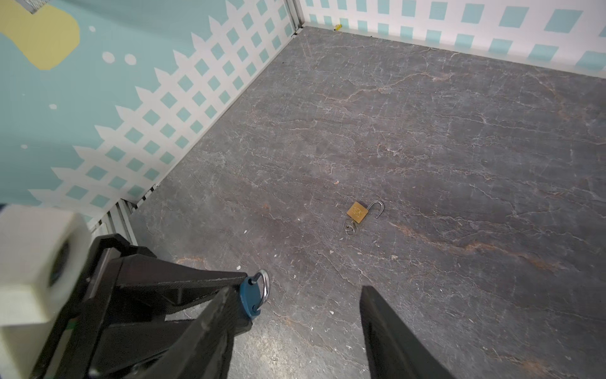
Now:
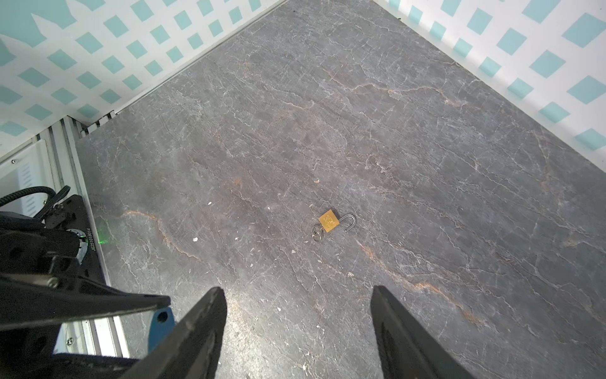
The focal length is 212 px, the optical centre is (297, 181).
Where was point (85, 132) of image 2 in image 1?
[135, 207]
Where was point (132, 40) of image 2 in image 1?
[163, 124]
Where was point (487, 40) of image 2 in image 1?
[452, 21]
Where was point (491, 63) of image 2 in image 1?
[464, 37]
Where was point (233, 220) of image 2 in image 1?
[269, 240]
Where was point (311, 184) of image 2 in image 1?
[332, 187]
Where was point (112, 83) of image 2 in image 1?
[152, 163]
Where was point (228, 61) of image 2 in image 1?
[239, 115]
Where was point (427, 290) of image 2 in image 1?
[480, 249]
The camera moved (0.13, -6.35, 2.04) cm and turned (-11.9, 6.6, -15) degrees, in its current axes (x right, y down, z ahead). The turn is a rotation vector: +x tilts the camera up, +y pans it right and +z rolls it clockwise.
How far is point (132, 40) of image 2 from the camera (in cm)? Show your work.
Same point in image 1: (163, 124)
Lens distortion: small, but non-square pixels can throw off triangulation
Estimated depth ≈ 46.0 cm
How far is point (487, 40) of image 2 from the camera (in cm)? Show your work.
Same point in image 1: (452, 21)
Lens distortion: small, but non-square pixels can throw off triangulation
Estimated depth ≈ 37.0 cm
